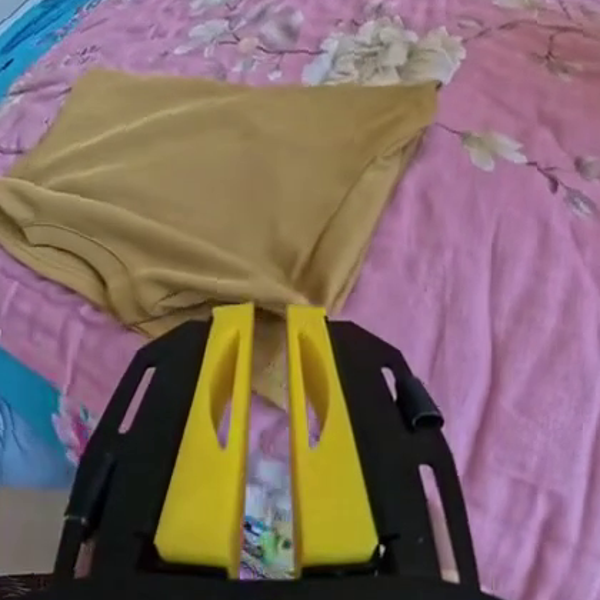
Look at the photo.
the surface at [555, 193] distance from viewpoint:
25 cm
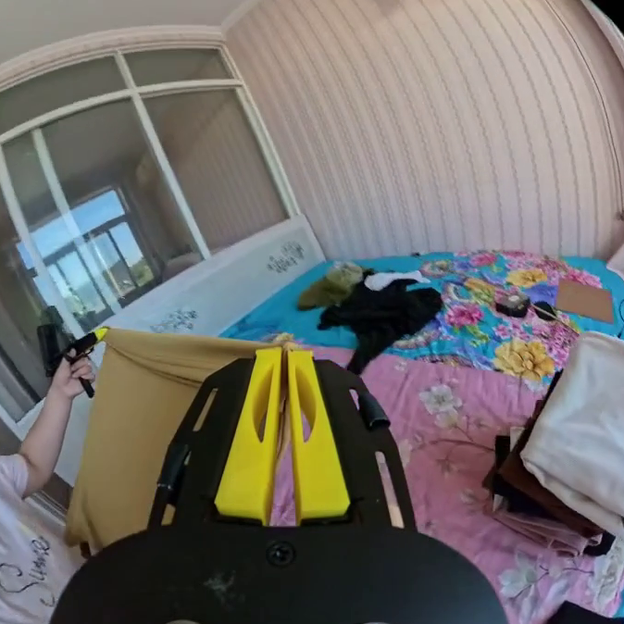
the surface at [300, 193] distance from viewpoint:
208 cm
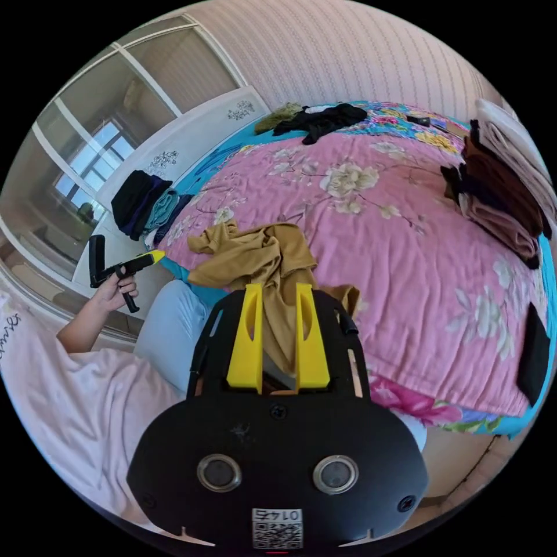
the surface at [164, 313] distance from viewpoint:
39 cm
